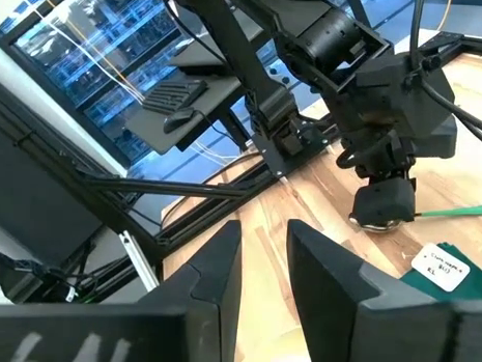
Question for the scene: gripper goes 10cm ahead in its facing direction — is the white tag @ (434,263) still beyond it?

Yes

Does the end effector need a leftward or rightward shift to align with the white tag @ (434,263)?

right

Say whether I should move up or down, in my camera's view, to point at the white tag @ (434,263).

It has to go down to point at the white tag @ (434,263).

